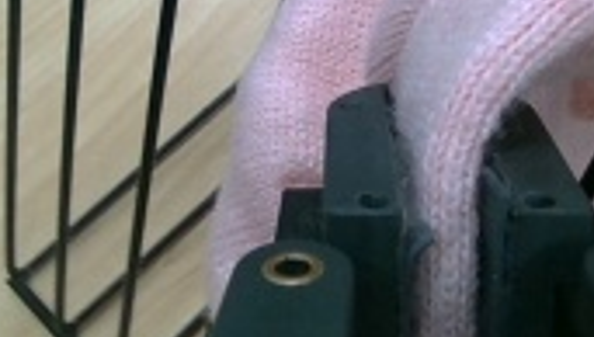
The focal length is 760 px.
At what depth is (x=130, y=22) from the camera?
13.45 inches

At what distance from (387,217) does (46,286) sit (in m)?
0.227

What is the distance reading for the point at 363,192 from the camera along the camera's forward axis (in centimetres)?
8.1

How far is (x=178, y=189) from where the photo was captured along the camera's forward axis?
0.292 m

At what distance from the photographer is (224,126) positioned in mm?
303

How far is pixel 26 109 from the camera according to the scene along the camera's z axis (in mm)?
322

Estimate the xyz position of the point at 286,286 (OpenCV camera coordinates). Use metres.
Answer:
(-0.001, 0.011, 0.071)

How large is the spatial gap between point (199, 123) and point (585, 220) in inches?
9.43

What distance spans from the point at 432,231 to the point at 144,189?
5.34 inches

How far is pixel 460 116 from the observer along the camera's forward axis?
0.284 ft

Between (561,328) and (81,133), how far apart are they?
0.860ft

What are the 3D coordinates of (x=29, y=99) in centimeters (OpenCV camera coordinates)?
(-11.2, -3.0, 32.5)

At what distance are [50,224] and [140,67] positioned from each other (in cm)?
7.7

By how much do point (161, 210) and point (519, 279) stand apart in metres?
0.222

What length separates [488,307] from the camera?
0.084m

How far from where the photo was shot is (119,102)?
0.318m

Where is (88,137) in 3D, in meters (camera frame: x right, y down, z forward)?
(-0.083, -0.013, 0.310)

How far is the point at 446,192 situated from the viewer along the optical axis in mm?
86
